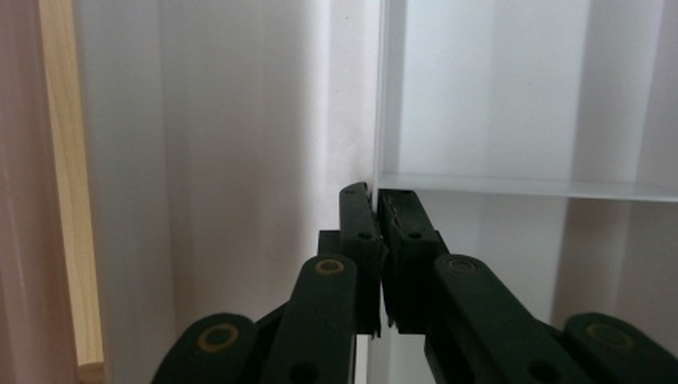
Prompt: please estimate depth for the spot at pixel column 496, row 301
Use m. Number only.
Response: 0.06

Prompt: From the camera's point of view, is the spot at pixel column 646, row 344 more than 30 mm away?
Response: Yes

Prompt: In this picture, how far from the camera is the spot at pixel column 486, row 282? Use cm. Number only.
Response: 7

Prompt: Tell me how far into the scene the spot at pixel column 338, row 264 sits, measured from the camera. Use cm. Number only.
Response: 7

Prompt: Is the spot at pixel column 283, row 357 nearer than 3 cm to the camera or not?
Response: No

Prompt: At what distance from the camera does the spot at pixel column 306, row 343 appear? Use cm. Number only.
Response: 5

